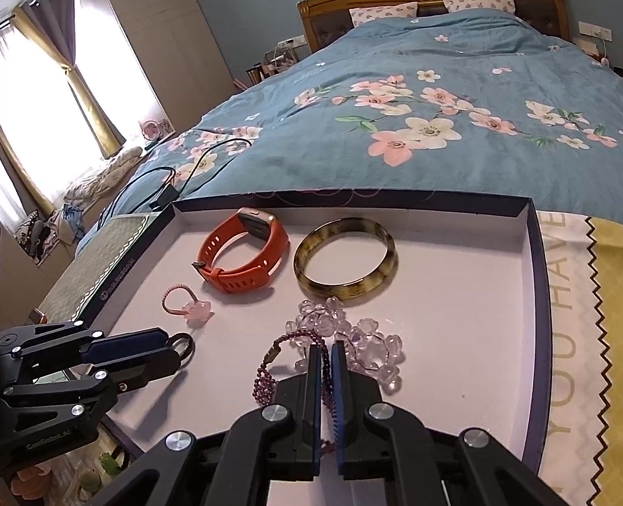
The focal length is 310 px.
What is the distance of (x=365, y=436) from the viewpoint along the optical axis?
0.232 ft

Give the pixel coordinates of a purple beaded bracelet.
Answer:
[269, 376]

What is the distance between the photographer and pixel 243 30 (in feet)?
6.864

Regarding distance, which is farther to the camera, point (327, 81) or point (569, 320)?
point (327, 81)

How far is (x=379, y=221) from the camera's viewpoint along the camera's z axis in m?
0.191

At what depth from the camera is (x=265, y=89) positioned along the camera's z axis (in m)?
1.117

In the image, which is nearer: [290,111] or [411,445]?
[411,445]

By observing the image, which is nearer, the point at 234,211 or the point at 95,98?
the point at 234,211

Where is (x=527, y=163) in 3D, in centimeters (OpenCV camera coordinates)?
(27.3, -12.1, 31.0)

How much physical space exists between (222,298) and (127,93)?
2.659m

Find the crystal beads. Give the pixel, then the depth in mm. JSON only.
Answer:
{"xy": [369, 346], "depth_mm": 131}

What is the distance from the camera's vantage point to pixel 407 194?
6.86 inches

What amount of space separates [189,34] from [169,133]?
0.943m

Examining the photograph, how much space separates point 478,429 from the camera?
0.206 feet

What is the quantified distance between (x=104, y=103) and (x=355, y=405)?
8.964 feet

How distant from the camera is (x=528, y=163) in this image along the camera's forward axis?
12.18 inches

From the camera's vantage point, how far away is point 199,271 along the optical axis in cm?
20.7

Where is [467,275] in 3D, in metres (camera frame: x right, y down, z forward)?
(0.085, 0.011, 0.151)

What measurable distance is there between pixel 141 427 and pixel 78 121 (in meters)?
2.657

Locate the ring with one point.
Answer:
(184, 346)
